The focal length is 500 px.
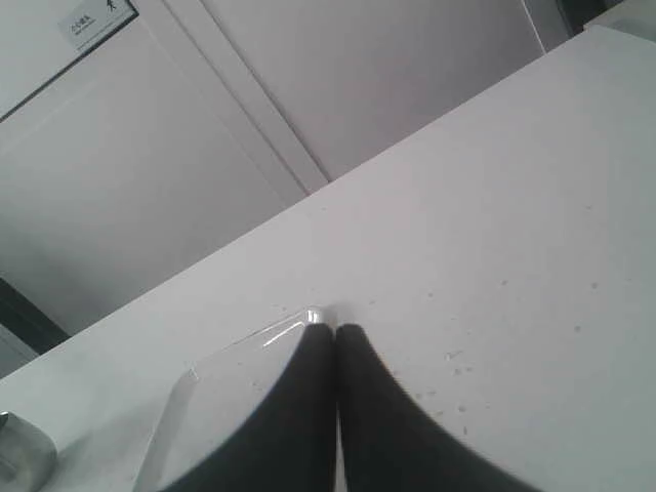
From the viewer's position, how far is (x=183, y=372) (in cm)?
54.9

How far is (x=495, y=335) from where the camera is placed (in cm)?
35.4

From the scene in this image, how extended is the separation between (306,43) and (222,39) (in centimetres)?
16.3

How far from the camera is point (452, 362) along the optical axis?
356 mm

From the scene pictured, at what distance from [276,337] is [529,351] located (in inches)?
10.06

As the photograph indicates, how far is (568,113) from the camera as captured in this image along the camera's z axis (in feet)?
1.78

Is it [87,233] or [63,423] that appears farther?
[87,233]

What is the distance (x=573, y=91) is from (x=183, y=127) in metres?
0.78

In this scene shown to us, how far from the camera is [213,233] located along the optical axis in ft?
4.03

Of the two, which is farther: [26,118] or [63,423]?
[26,118]

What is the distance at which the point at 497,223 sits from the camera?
17.83 inches

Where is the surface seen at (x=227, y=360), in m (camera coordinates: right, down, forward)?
(-0.103, 0.141, 0.522)

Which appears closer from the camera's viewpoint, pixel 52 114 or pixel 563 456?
pixel 563 456

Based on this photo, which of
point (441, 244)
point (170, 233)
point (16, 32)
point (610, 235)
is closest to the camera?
point (610, 235)

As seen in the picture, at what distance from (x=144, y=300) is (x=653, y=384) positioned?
2.305 ft

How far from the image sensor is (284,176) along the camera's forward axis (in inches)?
44.77

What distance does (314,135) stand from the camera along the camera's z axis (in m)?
1.07

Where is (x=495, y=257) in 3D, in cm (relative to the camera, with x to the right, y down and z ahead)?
(13.9, 2.8, 41.8)

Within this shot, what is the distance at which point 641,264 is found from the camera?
0.33m

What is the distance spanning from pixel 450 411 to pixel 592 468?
0.296ft

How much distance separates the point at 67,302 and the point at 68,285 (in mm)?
60

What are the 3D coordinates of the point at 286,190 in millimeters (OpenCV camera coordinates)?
(-92, -77, 1153)

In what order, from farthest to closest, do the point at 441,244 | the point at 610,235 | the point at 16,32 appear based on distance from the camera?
the point at 16,32, the point at 441,244, the point at 610,235
